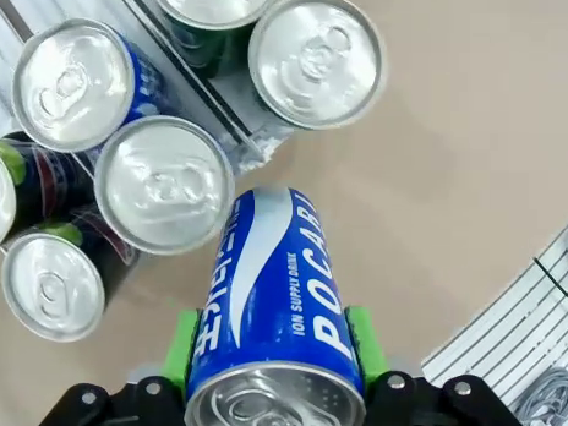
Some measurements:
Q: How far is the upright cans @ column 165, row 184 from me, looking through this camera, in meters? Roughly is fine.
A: The camera is 0.16 meters from the upright cans @ column 165, row 184.
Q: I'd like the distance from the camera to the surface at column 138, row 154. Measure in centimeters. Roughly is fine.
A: The surface at column 138, row 154 sits about 15 centimeters away.
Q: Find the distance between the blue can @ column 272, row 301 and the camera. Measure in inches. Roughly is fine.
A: 5 inches or so.
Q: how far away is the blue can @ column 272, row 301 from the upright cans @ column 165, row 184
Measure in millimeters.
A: Roughly 65 millimeters.
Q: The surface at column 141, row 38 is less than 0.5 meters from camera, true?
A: yes
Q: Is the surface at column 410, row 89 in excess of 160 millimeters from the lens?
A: yes
